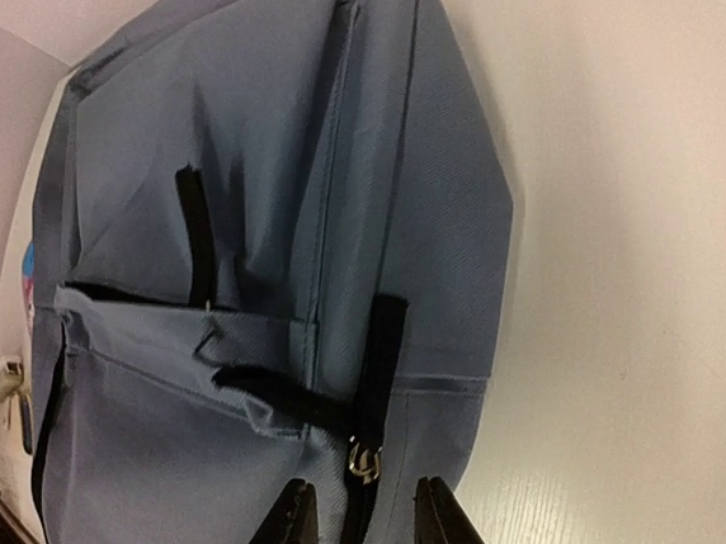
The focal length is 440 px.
What's the range from the camera to the surface at x=114, y=9? (in inches) Answer in JSON.

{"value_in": 20.1}

What's the range from the camera to the surface at x=488, y=435? (in inches) Answer in JSON.

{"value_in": 7.8}

What's the range from the camera to the surface at x=597, y=39? (in inches) Answer in JSON.

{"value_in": 8.4}

What's the range from the camera to the surface at x=15, y=293? (in inches) Answer in JSON.

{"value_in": 19.3}

What's the range from the camera to the surface at x=500, y=441? (in inches) Answer in JSON.

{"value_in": 7.7}

